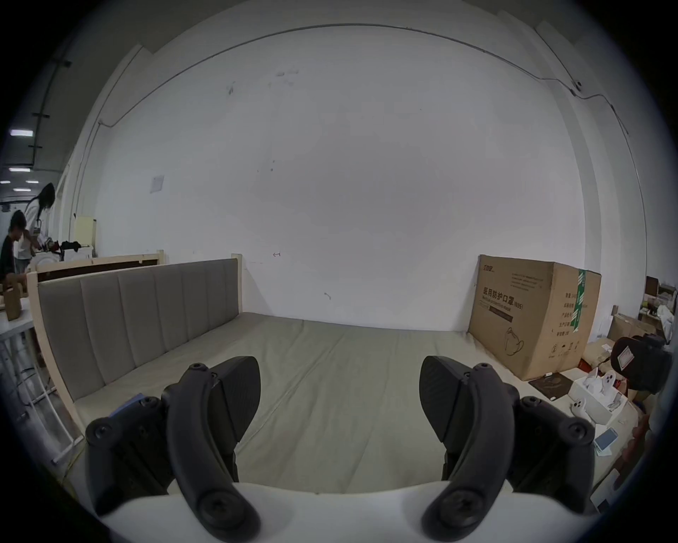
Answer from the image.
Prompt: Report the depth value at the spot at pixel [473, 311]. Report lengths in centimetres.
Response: 108.7 cm

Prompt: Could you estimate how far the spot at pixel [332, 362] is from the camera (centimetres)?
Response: 75.6 cm

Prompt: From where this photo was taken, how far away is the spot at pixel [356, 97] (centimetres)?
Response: 103.3 cm

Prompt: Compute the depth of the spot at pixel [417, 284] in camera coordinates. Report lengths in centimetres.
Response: 113.8 cm

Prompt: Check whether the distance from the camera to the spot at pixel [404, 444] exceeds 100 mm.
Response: yes

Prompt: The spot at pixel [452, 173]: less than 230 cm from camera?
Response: yes

